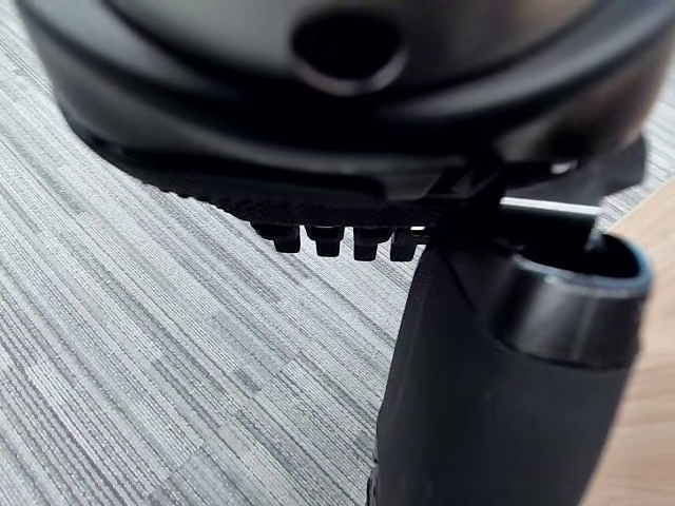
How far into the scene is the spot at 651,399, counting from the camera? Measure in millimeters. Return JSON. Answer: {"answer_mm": 272}
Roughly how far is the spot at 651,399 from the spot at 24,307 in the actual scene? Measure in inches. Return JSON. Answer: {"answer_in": 30.7}
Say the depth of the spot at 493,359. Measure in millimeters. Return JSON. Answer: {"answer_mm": 51}
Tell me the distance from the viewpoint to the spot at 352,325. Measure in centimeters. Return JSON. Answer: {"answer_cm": 54.8}
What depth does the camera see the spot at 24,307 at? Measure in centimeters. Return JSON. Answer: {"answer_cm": 46.4}
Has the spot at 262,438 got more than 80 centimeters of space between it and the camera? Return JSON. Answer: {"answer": false}
